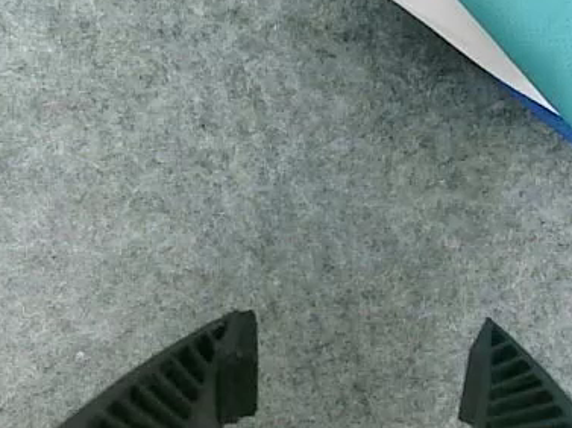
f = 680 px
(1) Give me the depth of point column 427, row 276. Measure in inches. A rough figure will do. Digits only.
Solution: 9
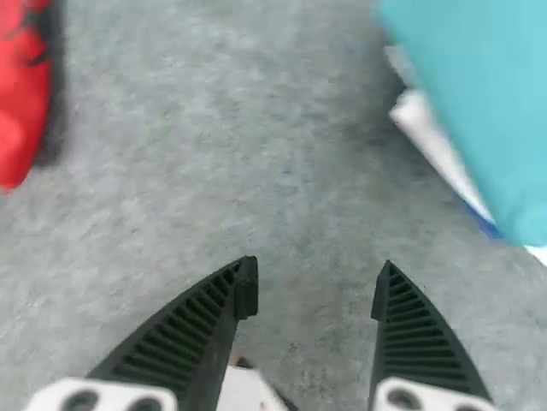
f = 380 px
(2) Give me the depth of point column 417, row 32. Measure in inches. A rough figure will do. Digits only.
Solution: 7
